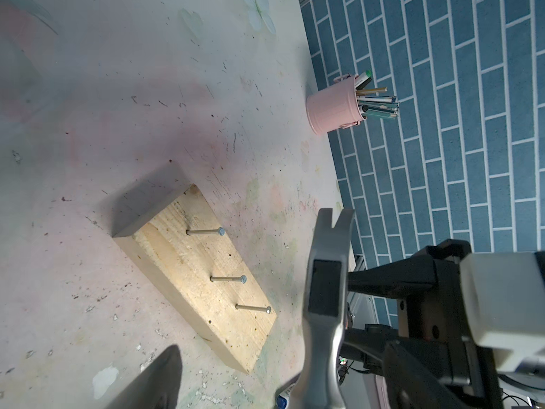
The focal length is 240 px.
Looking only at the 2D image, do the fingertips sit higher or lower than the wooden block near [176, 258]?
The fingertips are lower in the 2D image.

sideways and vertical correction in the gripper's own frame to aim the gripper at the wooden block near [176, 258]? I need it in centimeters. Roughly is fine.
Shift 10 centimeters to the left and 4 centimeters down.

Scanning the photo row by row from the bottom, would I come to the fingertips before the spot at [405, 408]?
No.

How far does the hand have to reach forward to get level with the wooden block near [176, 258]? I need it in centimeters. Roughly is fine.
The wooden block near [176, 258] is 11 centimeters ahead.

